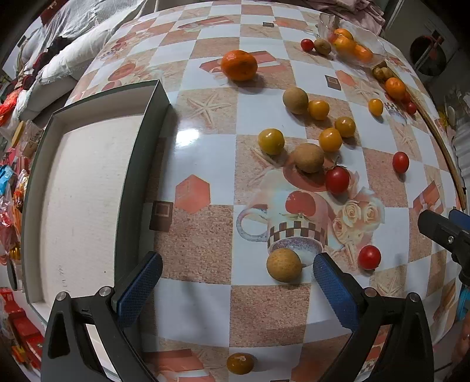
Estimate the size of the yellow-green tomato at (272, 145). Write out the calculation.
Real size ≈ 2.4 cm
Edges: (266, 128), (277, 156)
Apparent size = √((277 - 266)² + (156 - 128)²) = 30 px
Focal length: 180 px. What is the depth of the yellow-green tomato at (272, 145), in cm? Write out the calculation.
Distance = focal length · real size / apparent size = 180 · 2.4 / 30 = 14.4 cm
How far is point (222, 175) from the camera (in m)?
0.147
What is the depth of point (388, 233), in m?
0.133
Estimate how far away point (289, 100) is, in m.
0.143
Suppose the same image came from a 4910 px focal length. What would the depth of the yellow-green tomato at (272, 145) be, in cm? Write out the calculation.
Distance = focal length · real size / apparent size = 4910 · 2.4 / 30 = 392.8 cm
